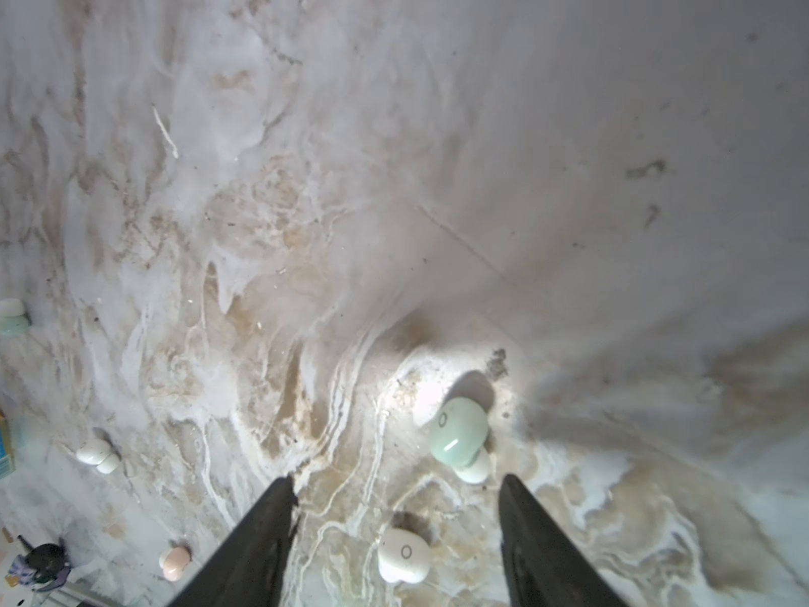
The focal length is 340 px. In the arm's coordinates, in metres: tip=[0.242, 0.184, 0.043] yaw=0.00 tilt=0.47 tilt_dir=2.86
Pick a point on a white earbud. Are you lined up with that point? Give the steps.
White earbud: at (401, 551)
Where the gripper would land: (426, 433)
Offset right in the image ≈ -0.006 m
Offset up in the image ≈ -0.050 m
Image right, in the arm's axes = (cos(yaw), sin(yaw)) = (cos(0.00), sin(0.00)) = (1.000, 0.000)
Image up, in the arm's axes = (-sin(yaw), cos(yaw)) = (0.000, 1.000)
Move = offset right × image right + offset up × image up = -0.006 × (1.000, 0.000) + (-0.050) × (0.000, 1.000) = (-0.006, -0.050) m
New position = tip + move = (0.242, 0.184) + (-0.006, -0.050) = (0.236, 0.134) m
Length of the move = √((-0.006)² + (-0.050)²) = 0.050 m
Lined up (within 0.02 m)? 0.050 ≥ 0.02, so no
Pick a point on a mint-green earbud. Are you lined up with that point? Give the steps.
Mint-green earbud: at (459, 426)
Where the gripper would land: (426, 433)
Offset right in the image ≈ 0.012 m
Offset up in the image ≈ 0.009 m
Image right, in the arm's axes = (cos(yaw), sin(yaw)) = (cos(0.00), sin(0.00)) = (1.000, 0.000)
Image up, in the arm's axes = (-sin(yaw), cos(yaw)) = (0.000, 1.000)
Move = offset right × image right + offset up × image up = 0.012 × (1.000, 0.000) + 0.009 × (0.000, 1.000) = (0.012, 0.009) m
New position = tip + move = (0.242, 0.184) + (0.012, 0.009) = (0.254, 0.193) m
Length of the move = √(0.012² + 0.009²) = 0.015 m
Lined up (within 0.02 m)? 0.015 < 0.02, so yes
